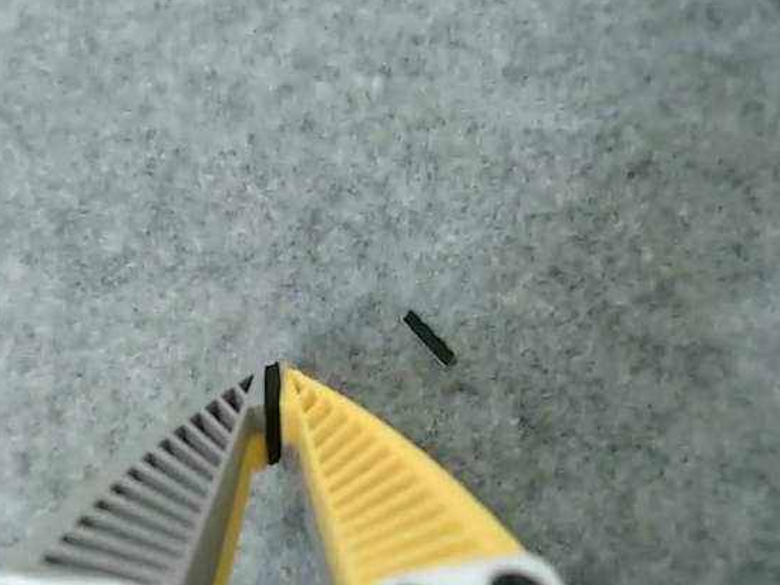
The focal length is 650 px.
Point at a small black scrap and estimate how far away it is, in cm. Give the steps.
Pixel: (429, 338)
Edges: (407, 313), (453, 363)
Span in the image = √((453 − 407)² + (363 − 313)²) = 68 px
Actual span ≈ 1.4 cm
Distance = focal length × actual span / span in the image = 650 × 1.4 / 68 = 13.4 cm
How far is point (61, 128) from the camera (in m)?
0.140
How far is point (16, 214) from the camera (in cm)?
13.9
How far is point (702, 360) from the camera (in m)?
0.128
